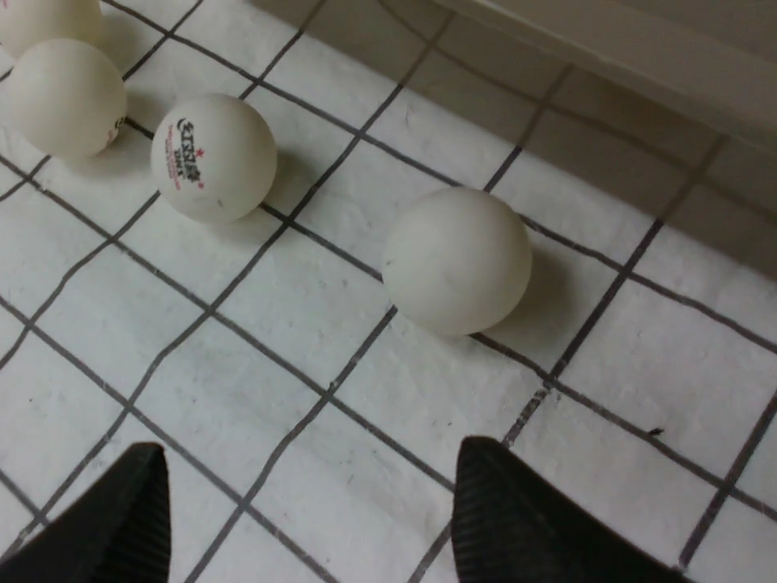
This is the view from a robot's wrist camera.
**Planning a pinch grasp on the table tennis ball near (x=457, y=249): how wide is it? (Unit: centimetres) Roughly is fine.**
Somewhere near 4 centimetres.

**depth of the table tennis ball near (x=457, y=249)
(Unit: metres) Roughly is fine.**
Roughly 0.19 metres from the viewpoint.

